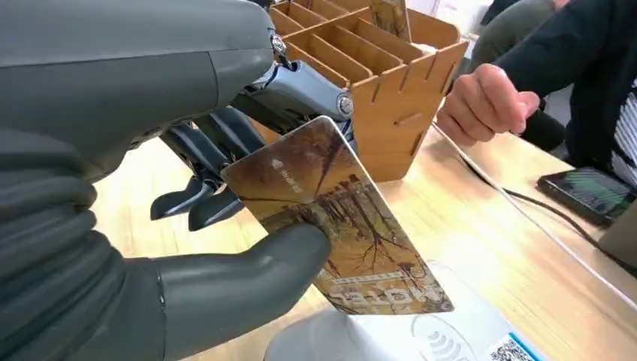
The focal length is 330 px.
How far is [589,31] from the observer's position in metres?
0.453

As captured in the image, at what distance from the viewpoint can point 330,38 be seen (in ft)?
1.033

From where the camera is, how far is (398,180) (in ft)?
1.177

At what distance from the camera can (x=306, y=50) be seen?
0.310 metres
